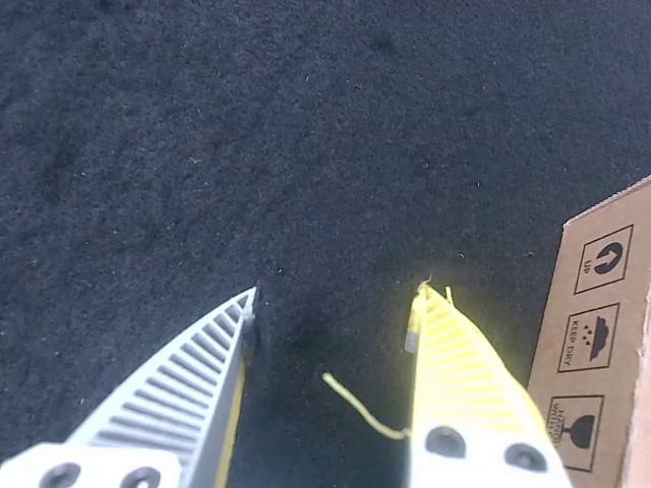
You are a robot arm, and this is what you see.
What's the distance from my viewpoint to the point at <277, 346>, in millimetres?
159 millimetres
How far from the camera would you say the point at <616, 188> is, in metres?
0.213 metres
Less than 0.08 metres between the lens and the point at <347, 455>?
no
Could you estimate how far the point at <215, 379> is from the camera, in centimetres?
10.0 centimetres
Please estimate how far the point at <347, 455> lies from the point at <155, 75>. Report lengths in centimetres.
16.1 centimetres
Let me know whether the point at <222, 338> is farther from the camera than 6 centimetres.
yes
